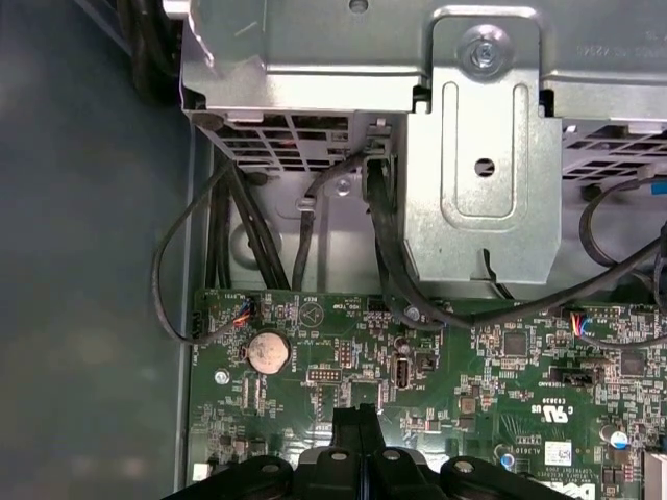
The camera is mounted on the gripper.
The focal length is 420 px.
[request] Checking: how far is the spot at (526, 95) from my camera right now? Use inches.
[reply] 5.0
[request] Can you tell how far the spot at (257, 429) is from the camera? Use inches.
[reply] 8.1
[request] Depth comparison between the spot at (301, 211) and the spot at (326, 147): which is farther?
[reply] spot at (301, 211)
[request] is the spot at (556, 214) closer than 3 inches to the camera
[reply] No
